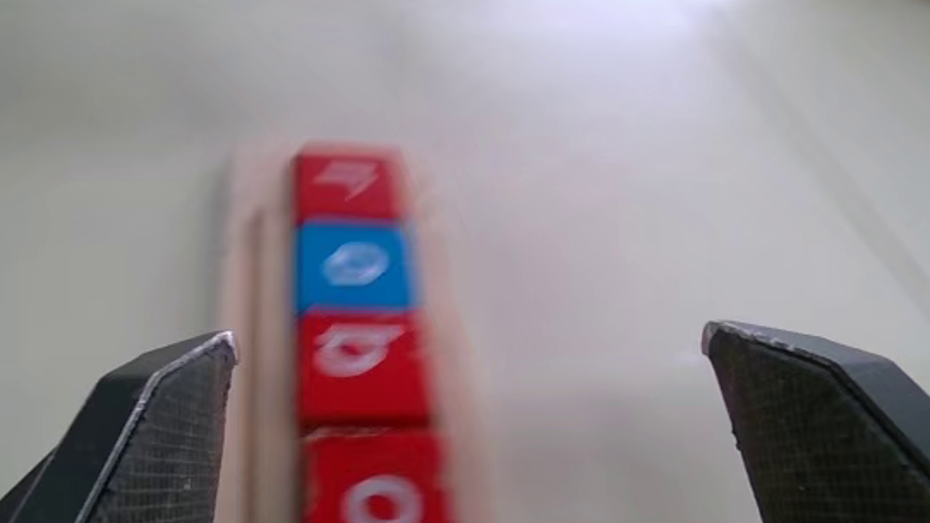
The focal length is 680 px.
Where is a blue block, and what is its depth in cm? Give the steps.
Position in the image: (352, 266)
Edges: (297, 268), (407, 264)
Size in pixels = √((407 − 297)² + (268 − 264)²) = 110 px
Actual size ≈ 3.1 cm
Distance = focal length × actual size ÷ size in pixels = 680 × 3.1 ÷ 110 = 19.2 cm
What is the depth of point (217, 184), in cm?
21.3
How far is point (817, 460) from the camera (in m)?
0.075
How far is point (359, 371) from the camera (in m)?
0.166
